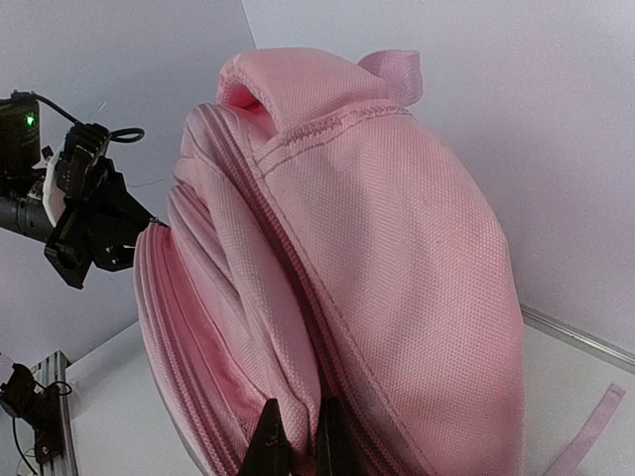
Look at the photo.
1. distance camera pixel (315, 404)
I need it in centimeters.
7.3 cm.
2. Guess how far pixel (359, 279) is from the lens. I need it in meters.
0.088 m.
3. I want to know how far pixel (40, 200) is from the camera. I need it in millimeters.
221 mm.
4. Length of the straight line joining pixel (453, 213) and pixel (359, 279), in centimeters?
3.0 cm.
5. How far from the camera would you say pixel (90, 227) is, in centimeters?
22.4 cm.
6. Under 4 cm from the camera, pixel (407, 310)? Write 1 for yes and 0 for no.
0
